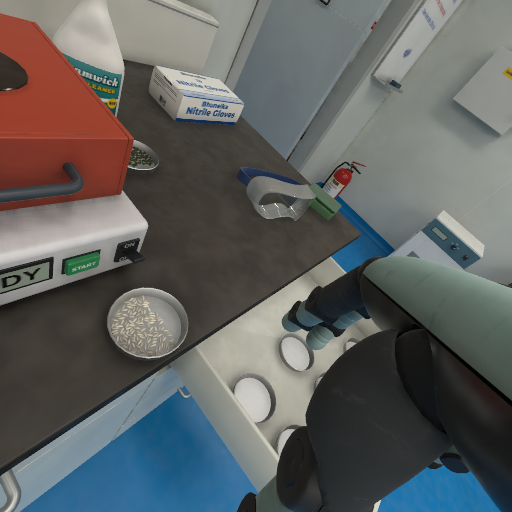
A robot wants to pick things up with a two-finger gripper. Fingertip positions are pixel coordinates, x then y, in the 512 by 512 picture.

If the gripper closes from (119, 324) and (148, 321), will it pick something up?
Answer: No

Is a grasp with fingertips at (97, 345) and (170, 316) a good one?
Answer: Yes

